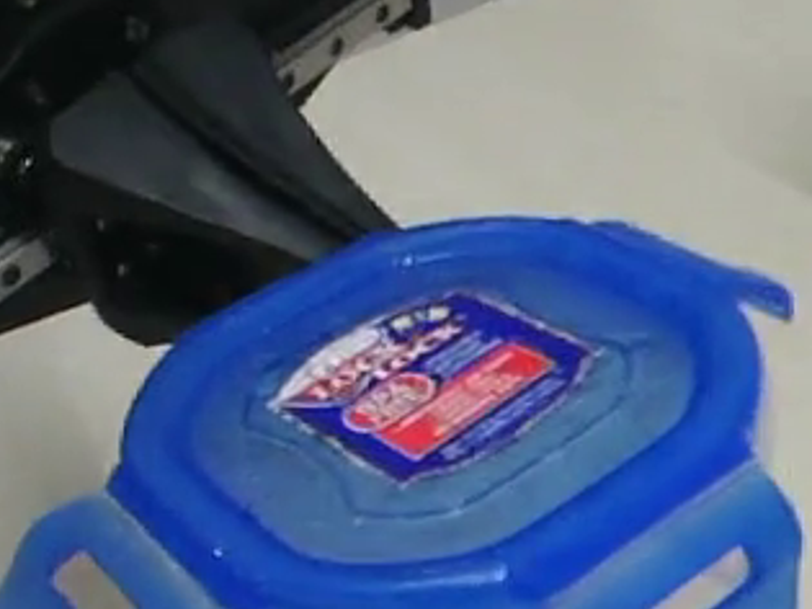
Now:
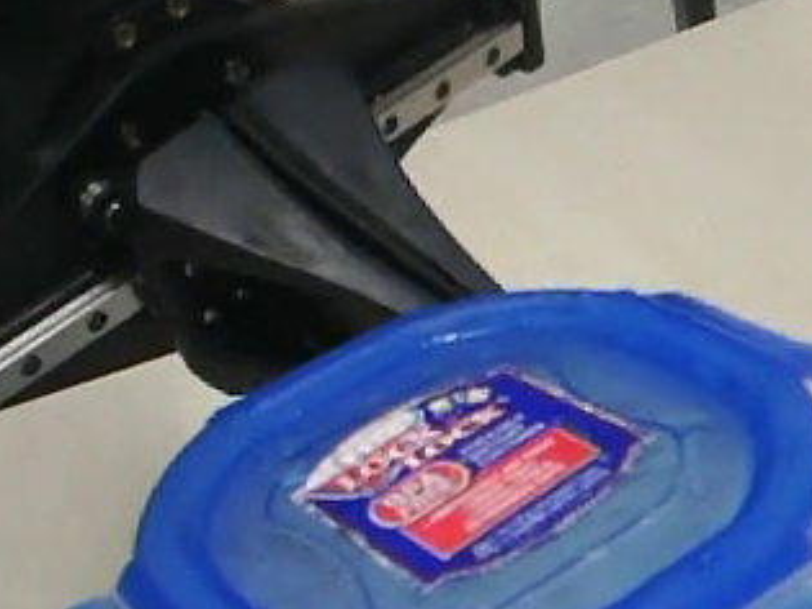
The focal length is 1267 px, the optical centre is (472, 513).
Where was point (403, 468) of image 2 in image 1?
[372, 379]
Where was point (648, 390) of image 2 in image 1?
[585, 308]
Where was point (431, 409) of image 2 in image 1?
[394, 326]
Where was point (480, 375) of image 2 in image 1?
[438, 296]
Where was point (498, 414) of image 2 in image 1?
[457, 330]
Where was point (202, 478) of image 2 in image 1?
[175, 401]
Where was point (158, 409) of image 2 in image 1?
[16, 376]
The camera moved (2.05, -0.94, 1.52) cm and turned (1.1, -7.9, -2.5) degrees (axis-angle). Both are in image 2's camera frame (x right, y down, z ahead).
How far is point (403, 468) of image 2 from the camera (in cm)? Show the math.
Match in image 1: (372, 379)
Lens distortion: small
Corrected for the turn = (372, 379) rotated by (-1.1, 7.9, 2.5) degrees = (552, 403)
Parallax in x = 552 - 403 = 149 px
Pixels from centre = 552 - 472 = 80 px
Depth = (focal length * move right - pixels from centre * move ahead) / parallax = (1267 * 2.05 - 80 * 1.52) / 149 = (2597.35 - 121.6) / 149 = 2475.75 / 149 = 16.6 cm
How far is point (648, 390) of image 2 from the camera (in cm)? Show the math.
Match in image 1: (585, 308)
Lens distortion: small
Corrected for the turn = (585, 308) rotated by (-1.1, 7.9, 2.5) degrees = (772, 338)
Parallax in x = 772 - 648 = 124 px
Pixels from centre = 772 - 472 = 300 px
Depth = (focal length * move right - pixels from centre * move ahead) / parallax = (1267 * 2.05 - 300 * 1.52) / 124 = (2597.35 - 456) / 124 = 2141.35 / 124 = 17.3 cm
